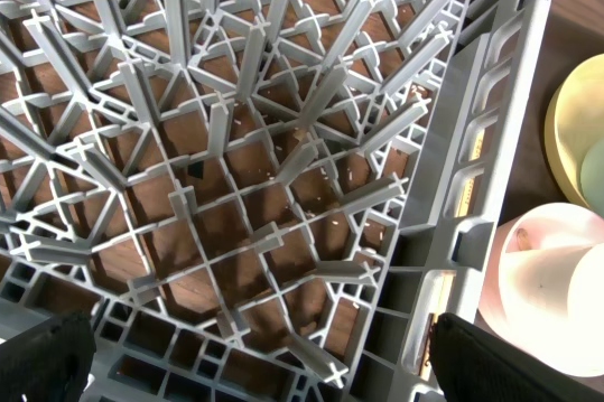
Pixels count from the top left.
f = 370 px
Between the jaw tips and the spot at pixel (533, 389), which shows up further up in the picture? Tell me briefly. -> The jaw tips are further up in the picture.
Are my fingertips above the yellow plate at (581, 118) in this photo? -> No.
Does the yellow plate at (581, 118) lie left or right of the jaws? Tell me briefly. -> The yellow plate? right.
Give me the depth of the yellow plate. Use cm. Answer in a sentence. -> I'd estimate 33.3 cm.
